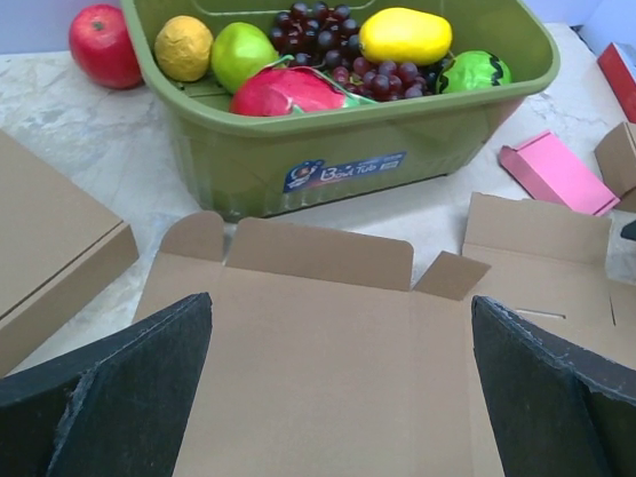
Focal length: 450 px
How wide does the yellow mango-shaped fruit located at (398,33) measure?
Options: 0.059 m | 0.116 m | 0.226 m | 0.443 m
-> 0.059 m
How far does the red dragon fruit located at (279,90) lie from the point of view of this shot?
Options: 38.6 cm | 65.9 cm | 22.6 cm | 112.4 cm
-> 38.6 cm
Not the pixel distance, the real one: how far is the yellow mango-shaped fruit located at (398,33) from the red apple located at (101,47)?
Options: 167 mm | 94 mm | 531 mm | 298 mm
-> 298 mm
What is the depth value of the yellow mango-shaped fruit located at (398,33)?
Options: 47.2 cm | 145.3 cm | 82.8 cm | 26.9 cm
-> 47.2 cm
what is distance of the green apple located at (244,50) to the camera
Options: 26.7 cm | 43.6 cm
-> 43.6 cm
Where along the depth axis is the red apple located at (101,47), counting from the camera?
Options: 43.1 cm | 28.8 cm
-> 43.1 cm
